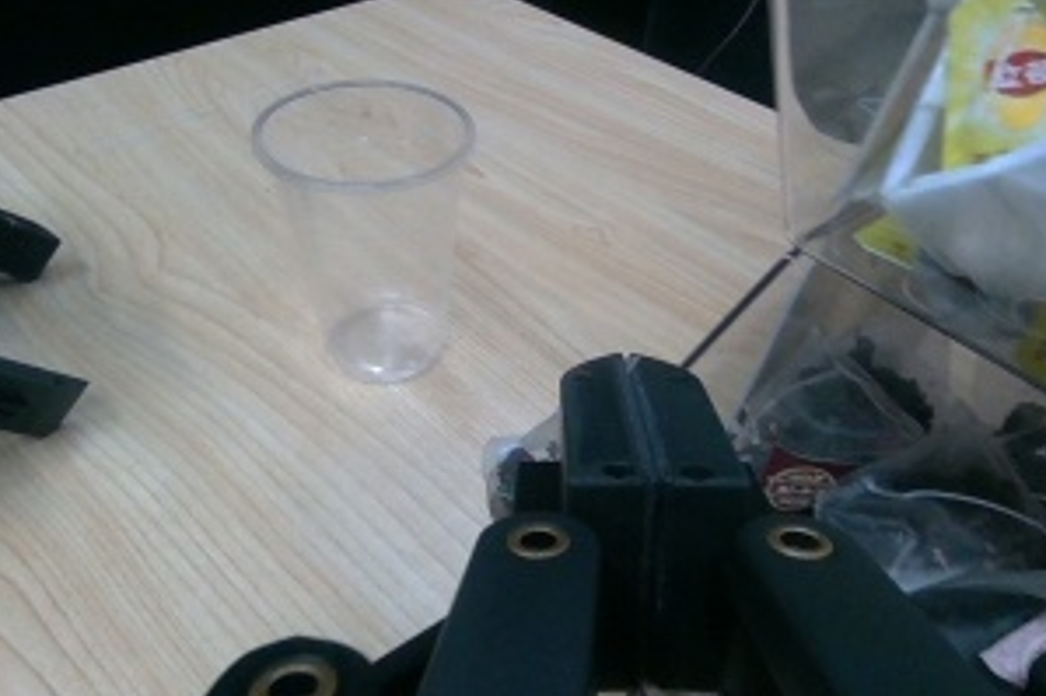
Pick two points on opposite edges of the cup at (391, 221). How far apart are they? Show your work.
Actual span ~ 10.5 cm
Edge pixels: (346, 83), (437, 358)
Span in pixels = sqrt((437 - 346)**2 + (358 - 83)**2) = 290 px
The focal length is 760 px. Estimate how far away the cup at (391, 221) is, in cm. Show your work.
Distance = focal length * actual span / span in pixels = 760 * 10.5 / 290 = 27.5 cm
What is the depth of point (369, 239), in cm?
24.0
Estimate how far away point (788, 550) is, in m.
0.074
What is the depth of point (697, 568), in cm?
8.3
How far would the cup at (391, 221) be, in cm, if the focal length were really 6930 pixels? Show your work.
Distance = focal length * actual span / span in pixels = 6930 * 10.5 / 290 = 250.9 cm
